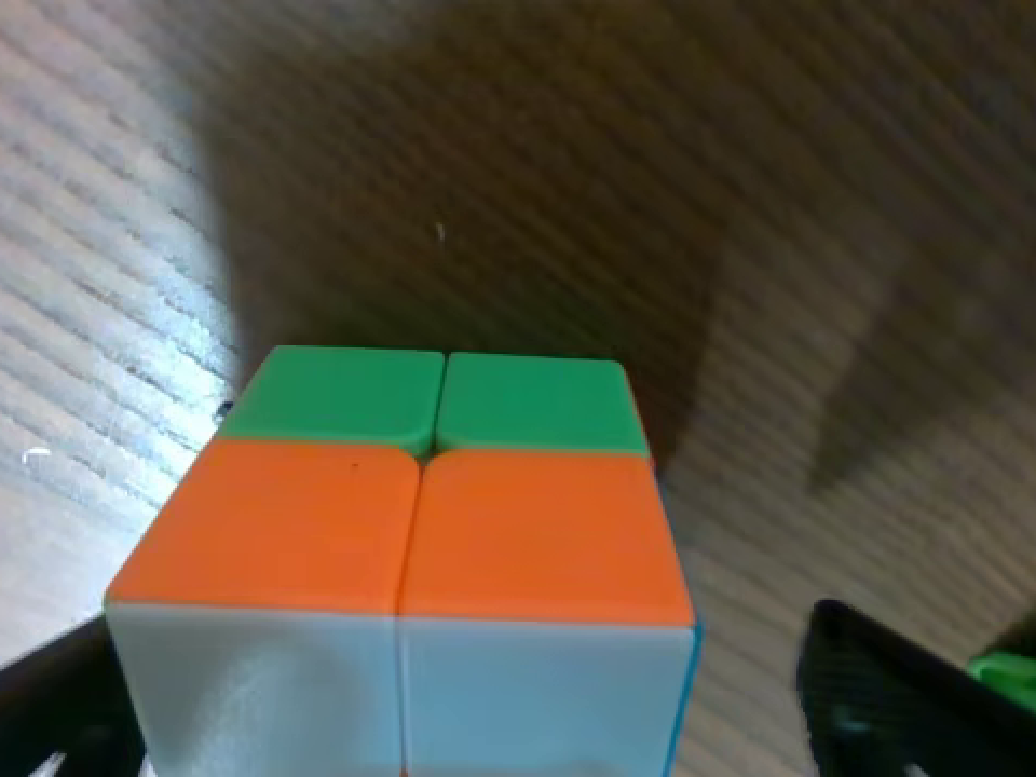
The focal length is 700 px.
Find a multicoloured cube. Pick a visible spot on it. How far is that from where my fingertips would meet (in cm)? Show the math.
Where the fingertips would meet: at (467, 637), depth: about 9.5 cm
Multicoloured cube: at (398, 607), depth: about 5.7 cm
Forward = object depth - fingertip depth = 5.7 - 9.5 = -3.8 cm
Right of the fingertips: about -0.5 cm
Down from the fingertips: about -1.6 cm
Straight-line distance = sqrt(forward^2 + right^2 + down^2) = sqrt((-3.8)^2 + (-0.5)^2 + (-1.6)^2) = 4.2 cm
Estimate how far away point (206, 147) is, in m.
0.089
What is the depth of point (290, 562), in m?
0.061
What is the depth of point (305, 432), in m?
0.077
